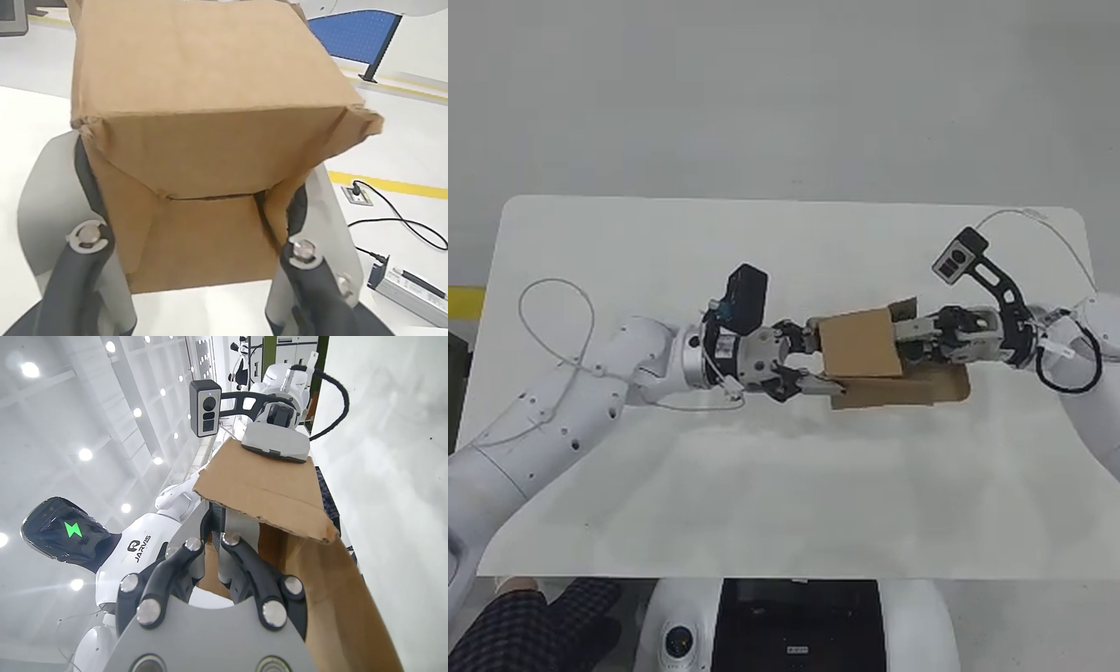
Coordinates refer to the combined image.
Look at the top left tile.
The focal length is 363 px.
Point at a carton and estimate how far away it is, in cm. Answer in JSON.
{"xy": [200, 76], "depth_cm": 9.7}
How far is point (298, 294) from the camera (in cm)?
8.3
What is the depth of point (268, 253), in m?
0.128
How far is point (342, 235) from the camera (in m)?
0.099
